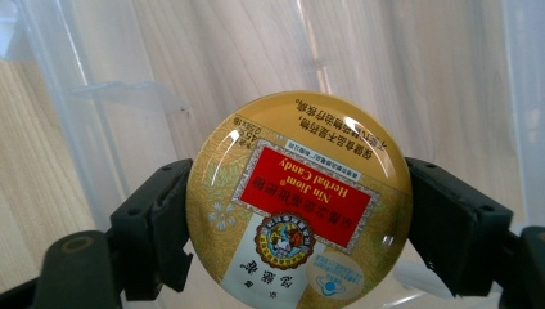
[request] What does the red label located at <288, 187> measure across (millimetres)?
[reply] 14 millimetres
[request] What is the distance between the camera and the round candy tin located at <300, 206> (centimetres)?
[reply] 8.1 centimetres
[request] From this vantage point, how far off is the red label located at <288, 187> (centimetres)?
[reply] 8.0 centimetres
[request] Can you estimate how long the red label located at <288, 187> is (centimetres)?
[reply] 3.4 centimetres
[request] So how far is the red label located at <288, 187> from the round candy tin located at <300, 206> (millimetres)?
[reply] 7 millimetres
